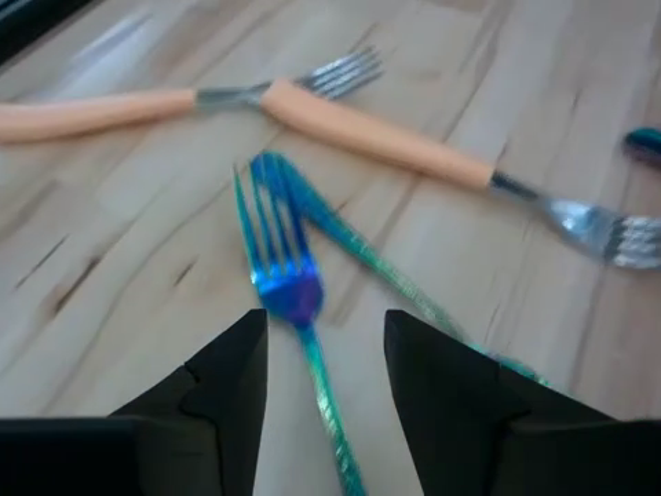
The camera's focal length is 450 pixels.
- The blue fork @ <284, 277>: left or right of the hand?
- Left
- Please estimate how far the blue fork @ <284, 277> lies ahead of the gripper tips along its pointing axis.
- 6.1 cm
